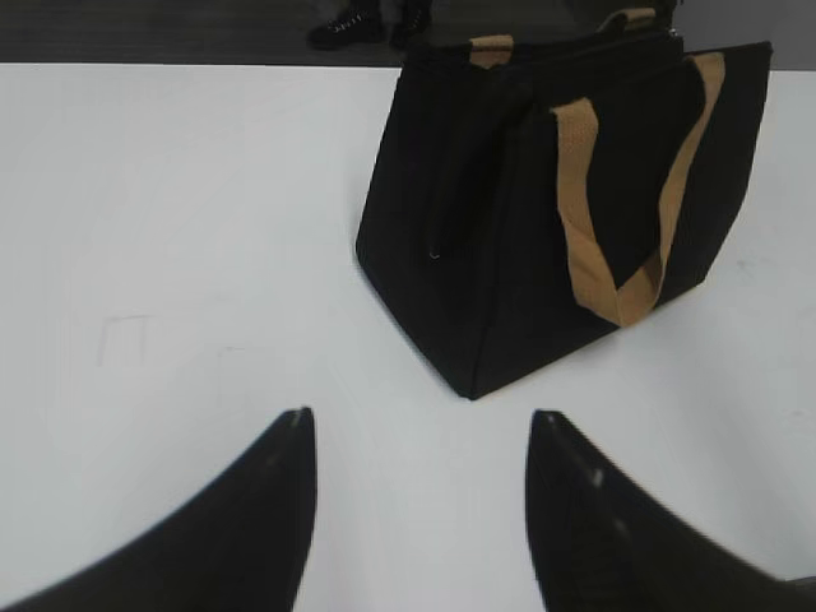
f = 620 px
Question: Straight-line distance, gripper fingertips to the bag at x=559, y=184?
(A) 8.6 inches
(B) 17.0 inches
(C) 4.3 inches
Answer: (A) 8.6 inches

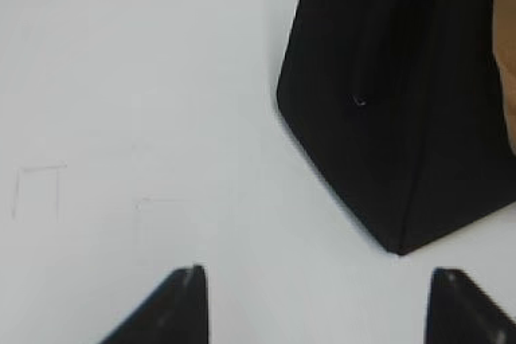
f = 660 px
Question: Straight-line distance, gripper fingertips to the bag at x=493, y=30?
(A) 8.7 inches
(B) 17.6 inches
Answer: (A) 8.7 inches

